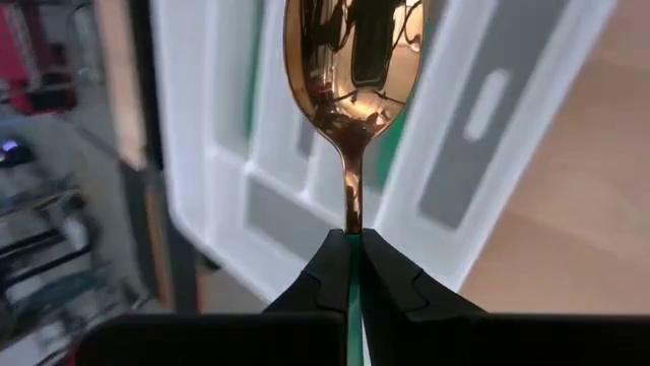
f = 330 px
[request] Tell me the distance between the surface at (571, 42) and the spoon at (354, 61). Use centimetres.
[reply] I get 13.9 centimetres.
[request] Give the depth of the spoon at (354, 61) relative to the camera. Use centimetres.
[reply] It's 9.7 centimetres away.
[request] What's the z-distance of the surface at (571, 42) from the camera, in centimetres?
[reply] The depth is 16.5 centimetres.
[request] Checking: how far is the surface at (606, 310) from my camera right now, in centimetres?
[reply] About 20.1 centimetres from the camera.
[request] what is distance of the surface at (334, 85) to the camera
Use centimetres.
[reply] It's about 9.8 centimetres away.
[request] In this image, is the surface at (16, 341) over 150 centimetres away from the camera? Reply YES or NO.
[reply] YES.
